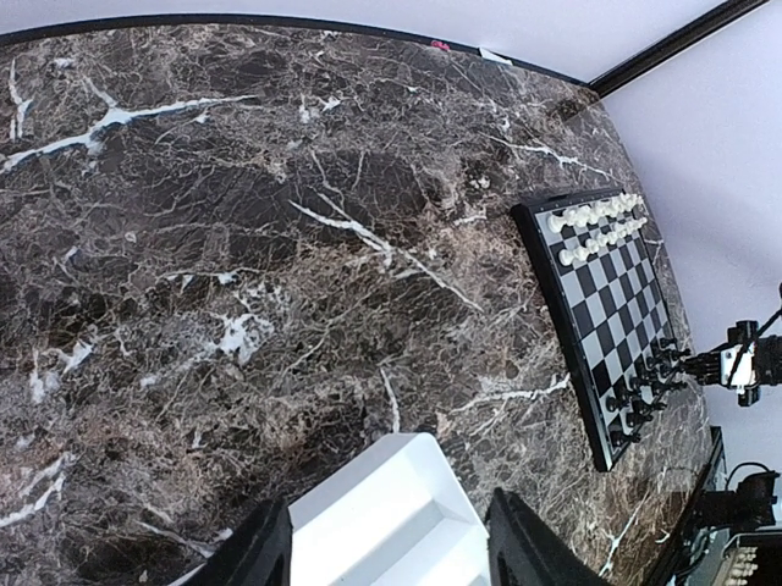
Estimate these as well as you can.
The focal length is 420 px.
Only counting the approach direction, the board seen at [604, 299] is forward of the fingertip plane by 31.2 cm.
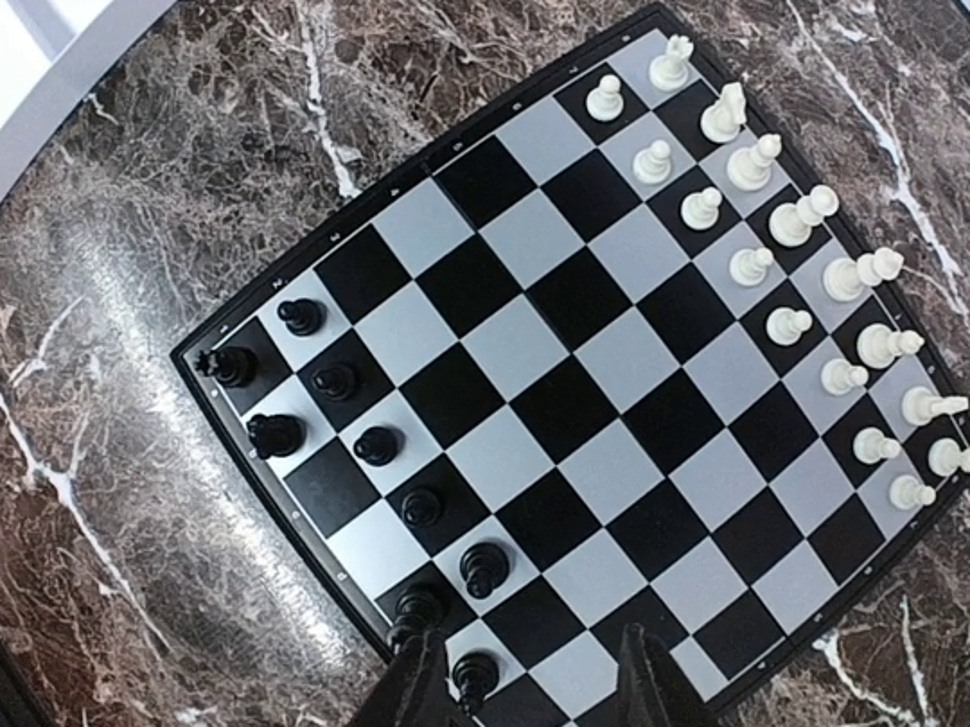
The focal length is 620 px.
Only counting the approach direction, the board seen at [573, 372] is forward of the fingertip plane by 15.5 cm.
